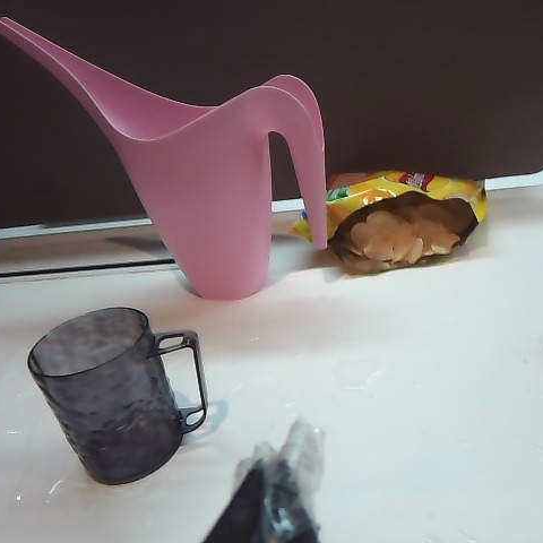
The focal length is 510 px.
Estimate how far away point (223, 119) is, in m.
0.440
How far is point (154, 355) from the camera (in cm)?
33.9
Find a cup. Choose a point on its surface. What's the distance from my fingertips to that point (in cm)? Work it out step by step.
Where the fingertips would meet: at (271, 470), depth ≈ 9.6 cm
Cup: at (98, 370), depth ≈ 31.4 cm
Ahead = object depth − fingertip depth = 31.4 − 9.6 = 21.8 cm
Right of the fingertips ≈ -12.5 cm
Down from the fingertips ≈ 2.4 cm
Total distance = √(ahead² + right² + down²) = √(21.8² + (-12.5)² + 2.4²) = 25.2 cm
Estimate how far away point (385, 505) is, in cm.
31.3
